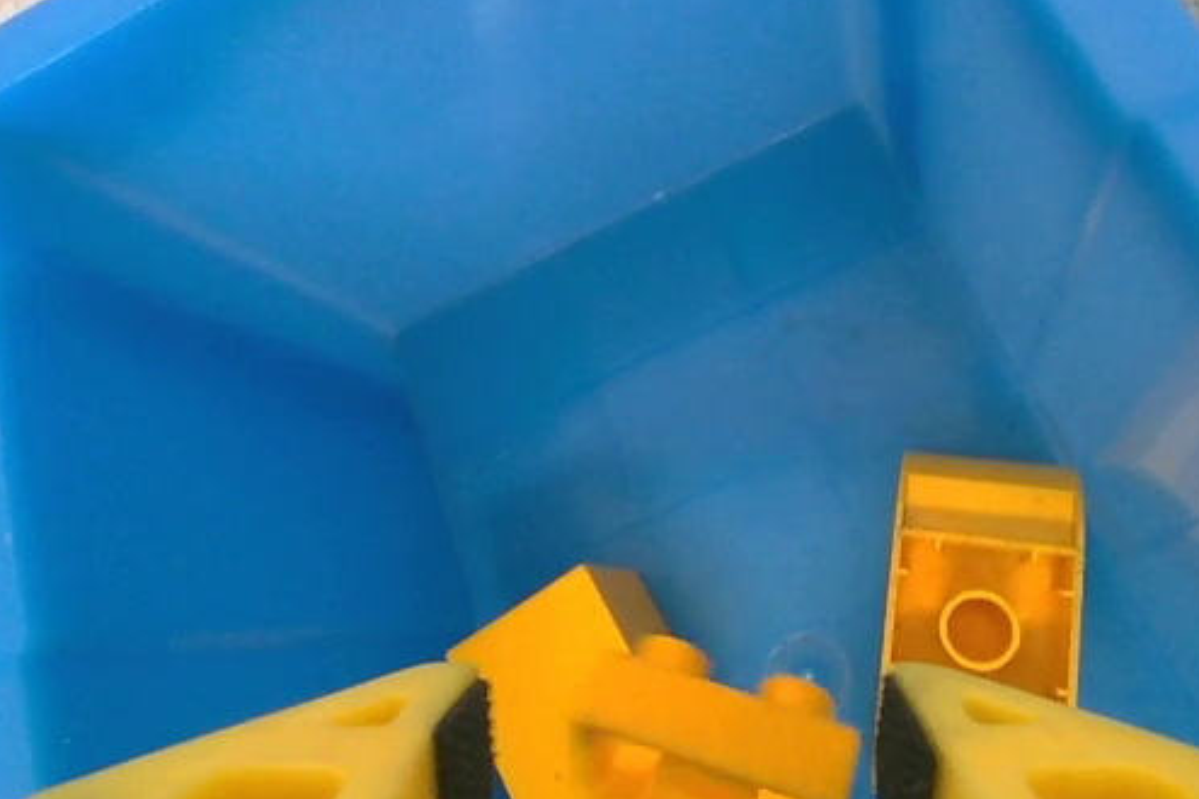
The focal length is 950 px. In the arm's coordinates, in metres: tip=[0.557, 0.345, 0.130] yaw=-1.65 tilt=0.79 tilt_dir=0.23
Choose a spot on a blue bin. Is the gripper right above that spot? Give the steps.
Blue bin: pixel (587, 165)
Where the gripper would land: (833, 668)
Error right in the picture ≈ -0.042 m
Error up in the picture ≈ 0.101 m
Picture right, in the arm's axes = (cos(yaw), sin(yaw)) = (cos(-1.65), sin(-1.65)) = (-0.079, -0.997)
Picture up, in the arm's axes = (-sin(yaw), cos(yaw)) = (0.997, -0.079)
Move = error right · picture right + error up · picture up = -0.042 · (-0.079, -0.997) + 0.101 · (0.997, -0.079) = (0.104, 0.034) m
Target = tip + move = (0.557, 0.345) + (0.104, 0.034) = (0.661, 0.379) m
Distance to move = √(0.104² + 0.034²) = 0.109 m
Lined up (within 0.02 m)? 0.109 ≥ 0.02, so no
